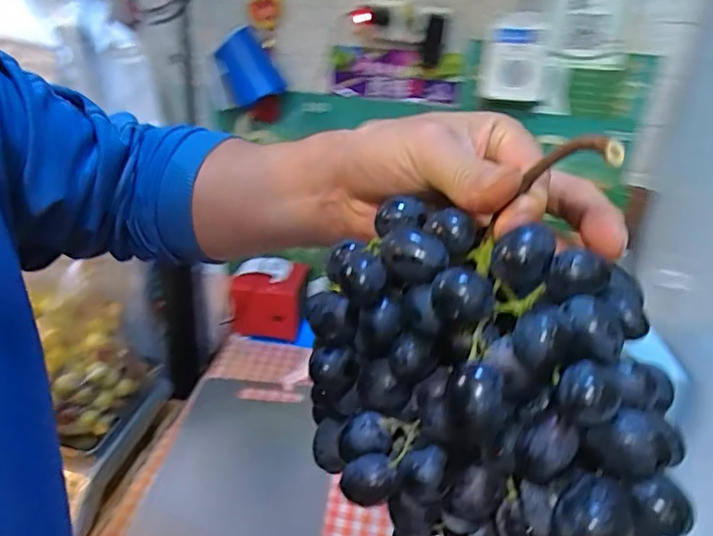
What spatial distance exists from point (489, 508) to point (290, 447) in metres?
0.777

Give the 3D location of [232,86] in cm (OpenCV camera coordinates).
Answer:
(-20.4, -30.0, 93.0)

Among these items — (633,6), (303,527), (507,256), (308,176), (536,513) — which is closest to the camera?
(536,513)

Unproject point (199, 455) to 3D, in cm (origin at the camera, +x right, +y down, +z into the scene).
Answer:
(-26.0, 31.1, 93.5)

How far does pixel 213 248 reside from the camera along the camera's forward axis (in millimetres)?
393

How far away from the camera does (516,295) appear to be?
0.225 meters

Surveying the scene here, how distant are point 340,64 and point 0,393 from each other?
30.45 inches

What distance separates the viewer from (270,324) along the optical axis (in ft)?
3.406

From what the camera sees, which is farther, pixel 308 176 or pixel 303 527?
pixel 303 527

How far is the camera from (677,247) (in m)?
0.896

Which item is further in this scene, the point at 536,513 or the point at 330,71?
the point at 330,71

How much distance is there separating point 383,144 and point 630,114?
2.532 feet

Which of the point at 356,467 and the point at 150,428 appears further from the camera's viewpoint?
the point at 150,428

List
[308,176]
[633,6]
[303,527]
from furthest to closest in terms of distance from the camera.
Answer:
1. [303,527]
2. [633,6]
3. [308,176]

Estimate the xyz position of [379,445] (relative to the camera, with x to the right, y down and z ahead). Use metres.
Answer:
(0.009, 0.073, 0.232)

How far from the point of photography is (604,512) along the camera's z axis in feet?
0.560

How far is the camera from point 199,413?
0.945 metres

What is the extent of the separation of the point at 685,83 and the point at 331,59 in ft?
1.805

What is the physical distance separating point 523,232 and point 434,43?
743 millimetres

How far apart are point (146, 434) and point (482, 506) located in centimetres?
94.7

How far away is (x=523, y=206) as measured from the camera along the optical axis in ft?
0.766

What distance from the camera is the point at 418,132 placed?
27.1 centimetres

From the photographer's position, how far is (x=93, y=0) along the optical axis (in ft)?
2.593
